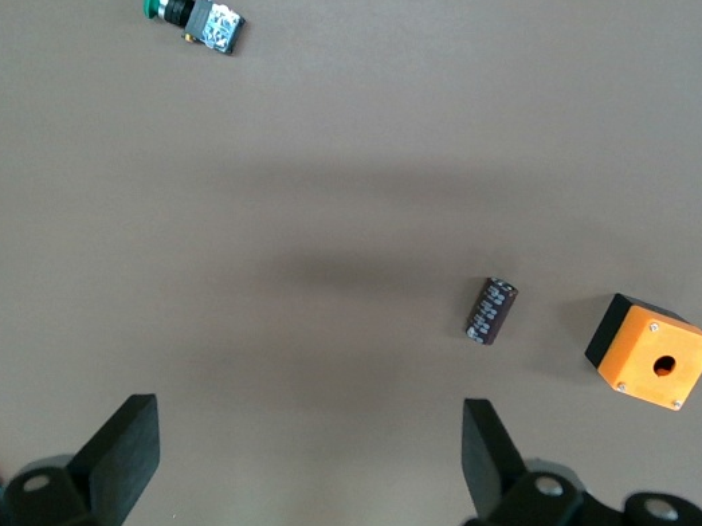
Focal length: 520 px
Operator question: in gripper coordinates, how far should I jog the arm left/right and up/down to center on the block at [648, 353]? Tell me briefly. It's 29.2 cm to the right and 9.9 cm down.
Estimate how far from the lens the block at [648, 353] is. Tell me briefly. It's about 48.0 cm away.
